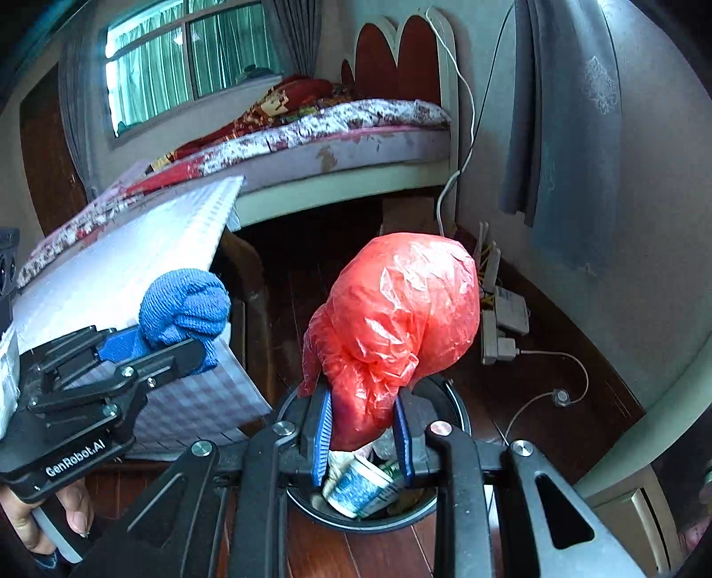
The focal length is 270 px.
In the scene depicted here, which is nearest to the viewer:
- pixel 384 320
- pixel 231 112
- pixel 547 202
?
pixel 384 320

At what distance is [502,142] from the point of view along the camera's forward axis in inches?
23.93

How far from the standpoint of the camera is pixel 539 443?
429 mm

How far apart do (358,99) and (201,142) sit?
97.6 centimetres

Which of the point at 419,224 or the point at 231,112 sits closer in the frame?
the point at 419,224

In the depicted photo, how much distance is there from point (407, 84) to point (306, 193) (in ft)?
2.213

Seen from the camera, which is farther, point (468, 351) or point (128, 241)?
point (468, 351)

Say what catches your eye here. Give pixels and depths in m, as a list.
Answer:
- blue cloth (185, 307): 0.114 m
- bunched red plastic bag (396, 320): 0.095 m

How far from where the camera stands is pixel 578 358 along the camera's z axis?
0.538 m

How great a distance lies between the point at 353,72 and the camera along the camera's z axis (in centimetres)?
127.3

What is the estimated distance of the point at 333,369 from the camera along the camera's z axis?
9.9cm

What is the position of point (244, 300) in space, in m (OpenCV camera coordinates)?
(-0.337, -0.019, 0.762)

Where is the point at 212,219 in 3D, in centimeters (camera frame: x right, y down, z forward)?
(-22.5, -13.6, 36.7)

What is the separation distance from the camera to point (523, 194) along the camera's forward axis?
18.29 inches

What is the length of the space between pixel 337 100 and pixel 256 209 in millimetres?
926

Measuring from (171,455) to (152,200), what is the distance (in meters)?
0.672

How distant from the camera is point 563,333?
0.588m

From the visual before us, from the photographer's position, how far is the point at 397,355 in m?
0.095
